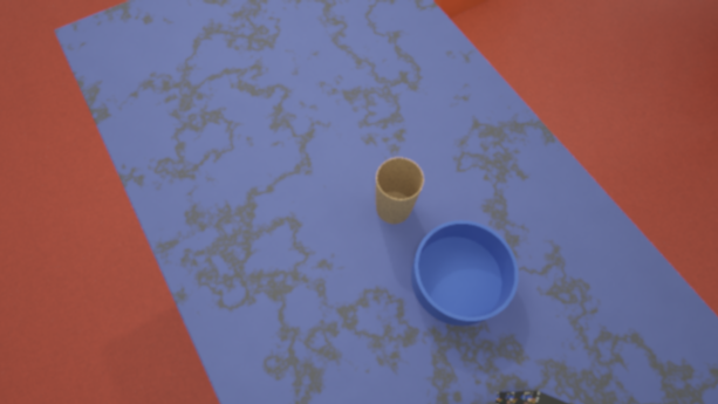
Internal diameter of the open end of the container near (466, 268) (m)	0.12
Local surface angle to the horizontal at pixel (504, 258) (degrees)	88
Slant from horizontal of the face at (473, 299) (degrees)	0
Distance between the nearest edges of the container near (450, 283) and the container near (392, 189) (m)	0.04
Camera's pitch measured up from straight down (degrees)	24
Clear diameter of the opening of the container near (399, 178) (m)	0.06
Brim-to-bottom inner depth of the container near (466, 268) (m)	0.05
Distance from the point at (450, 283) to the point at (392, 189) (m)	0.16
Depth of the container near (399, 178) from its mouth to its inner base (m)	0.09
